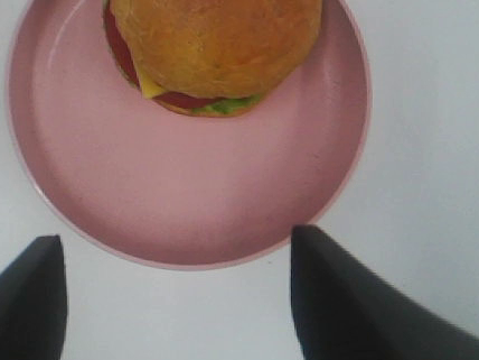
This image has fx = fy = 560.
[request] Along the approach direction, how far must the gripper still advance to reach the round golden-brown burger at <214, 0>?
Options: 7 cm | 10 cm | 15 cm | 4 cm
[reply] 15 cm
[request] Horizontal and vertical move so the jaws point at the round golden-brown burger at <214, 0>?
Options: 2 cm to the right and 3 cm up | 2 cm to the left and 3 cm down | 2 cm to the right and 3 cm down | 2 cm to the left and 3 cm up
[reply] 2 cm to the right and 3 cm up
[request] Side offset from my fingertips to the round pink plate at <181, 200> (cm)? Roughly is fine.
[reply] 1 cm to the right
[request] How far ahead of your fingertips is the round pink plate at <181, 200>, counting only the way the gripper faces?
Options: 19 cm | 78 cm | 157 cm | 39 cm
[reply] 19 cm
